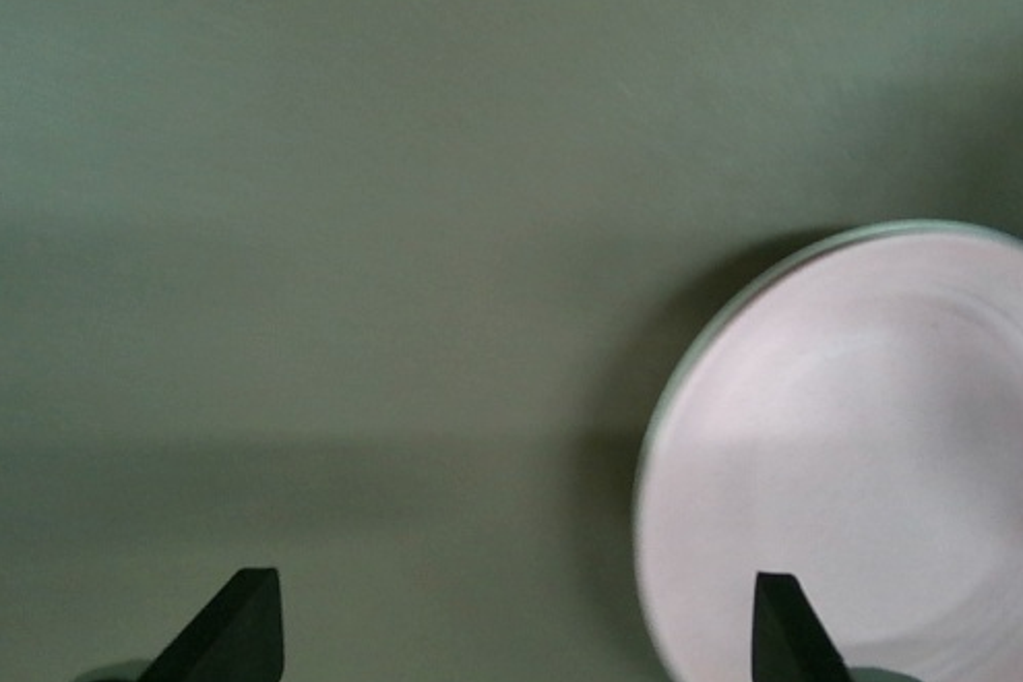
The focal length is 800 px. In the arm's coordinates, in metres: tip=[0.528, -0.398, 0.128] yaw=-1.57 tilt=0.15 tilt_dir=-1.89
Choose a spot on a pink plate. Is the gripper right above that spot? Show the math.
Pink plate: at (912, 422)
Spot straight below the gripper: (489, 447)
Gap right in the picture ≈ 0.155 m
Gap up in the picture ≈ 0.004 m
Picture right, in the arm's axes = (cos(yaw), sin(yaw)) = (cos(-1.57), sin(-1.57)) = (0.001, -1.000)
Picture up, in the arm's axes = (-sin(yaw), cos(yaw)) = (1.000, 0.001)
Move = gap right × picture right + gap up × picture up = 0.155 × (0.001, -1.000) + 0.004 × (1.000, 0.001) = (0.004, -0.155) m
Goal = tip + move = (0.528, -0.398) + (0.004, -0.155) = (0.532, -0.553) m
Distance to move = √(0.004² + (-0.155)²) = 0.155 m
Lined up (within 0.02 m)? 0.155 ≥ 0.02, so no
